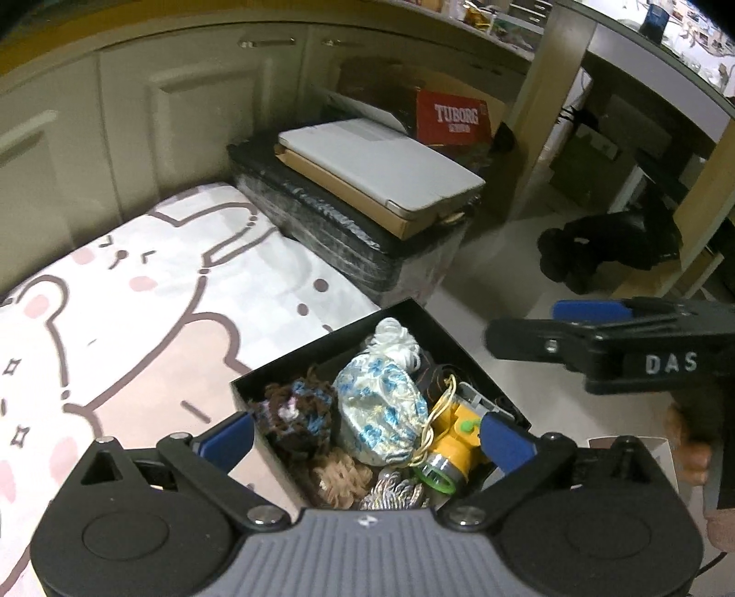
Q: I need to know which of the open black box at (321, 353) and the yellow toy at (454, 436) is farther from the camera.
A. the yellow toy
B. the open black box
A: B
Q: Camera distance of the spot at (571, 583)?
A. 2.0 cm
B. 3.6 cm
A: B
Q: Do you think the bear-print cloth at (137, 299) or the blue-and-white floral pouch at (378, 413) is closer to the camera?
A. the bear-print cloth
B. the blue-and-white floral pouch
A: B
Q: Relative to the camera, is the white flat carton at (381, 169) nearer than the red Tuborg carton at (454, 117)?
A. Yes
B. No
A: A
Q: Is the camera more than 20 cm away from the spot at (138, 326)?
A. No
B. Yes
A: B
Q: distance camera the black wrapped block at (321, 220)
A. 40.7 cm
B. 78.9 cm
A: A
